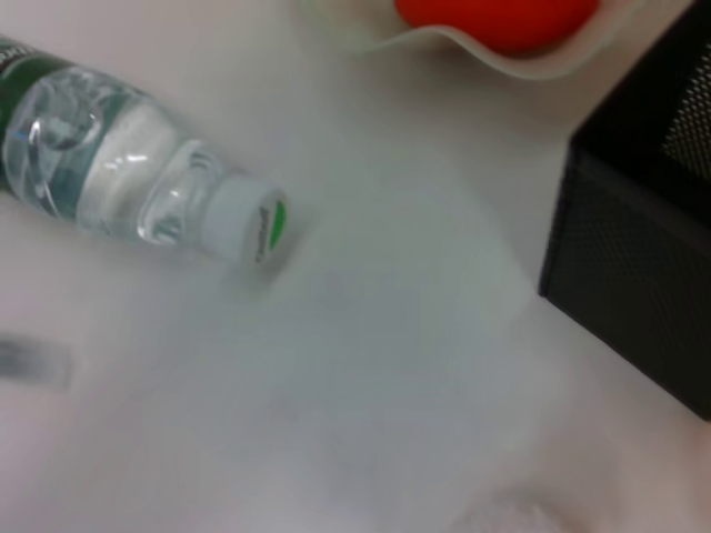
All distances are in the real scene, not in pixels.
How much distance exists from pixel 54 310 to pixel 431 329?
0.512 ft

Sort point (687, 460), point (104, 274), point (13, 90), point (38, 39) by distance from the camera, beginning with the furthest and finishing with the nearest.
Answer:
point (38, 39)
point (104, 274)
point (13, 90)
point (687, 460)

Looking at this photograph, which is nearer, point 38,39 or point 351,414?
point 351,414

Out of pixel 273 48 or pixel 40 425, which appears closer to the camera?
pixel 40 425

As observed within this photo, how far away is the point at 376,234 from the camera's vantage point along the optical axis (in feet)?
0.882

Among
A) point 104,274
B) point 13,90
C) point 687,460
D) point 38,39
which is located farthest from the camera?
point 38,39

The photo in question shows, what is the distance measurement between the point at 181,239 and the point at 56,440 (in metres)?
0.093

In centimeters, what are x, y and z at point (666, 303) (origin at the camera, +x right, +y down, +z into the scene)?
(8.0, 0.9, 18.0)

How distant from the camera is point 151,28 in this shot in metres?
0.327

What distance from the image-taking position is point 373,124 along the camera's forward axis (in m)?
0.287

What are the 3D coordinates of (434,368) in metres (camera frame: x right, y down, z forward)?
(0.026, 0.036, 0.246)

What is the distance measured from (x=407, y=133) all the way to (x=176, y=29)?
129 millimetres

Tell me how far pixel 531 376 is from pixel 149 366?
0.478 ft

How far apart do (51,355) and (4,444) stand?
37 millimetres

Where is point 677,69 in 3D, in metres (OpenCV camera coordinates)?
(0.082, -0.052, 0.178)

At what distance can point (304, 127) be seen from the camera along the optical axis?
0.293 m

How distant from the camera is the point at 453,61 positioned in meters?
0.291

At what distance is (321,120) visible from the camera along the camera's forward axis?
0.292m

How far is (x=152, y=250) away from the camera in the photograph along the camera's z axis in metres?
0.284

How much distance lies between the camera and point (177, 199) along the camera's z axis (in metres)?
0.243

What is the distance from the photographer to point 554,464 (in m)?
0.228

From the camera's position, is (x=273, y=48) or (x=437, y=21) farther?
(x=273, y=48)

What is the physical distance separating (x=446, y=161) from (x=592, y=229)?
4.27 inches
